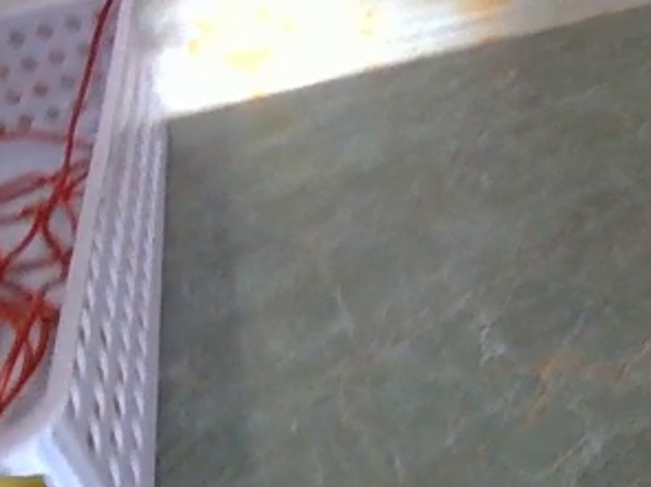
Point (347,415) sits 30 cm from the camera.
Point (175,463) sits 30 cm from the camera.
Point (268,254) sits 38 cm from the camera.
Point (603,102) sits 42 cm from the camera.
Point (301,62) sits 51 cm from the camera.
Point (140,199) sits 36 cm from the camera.
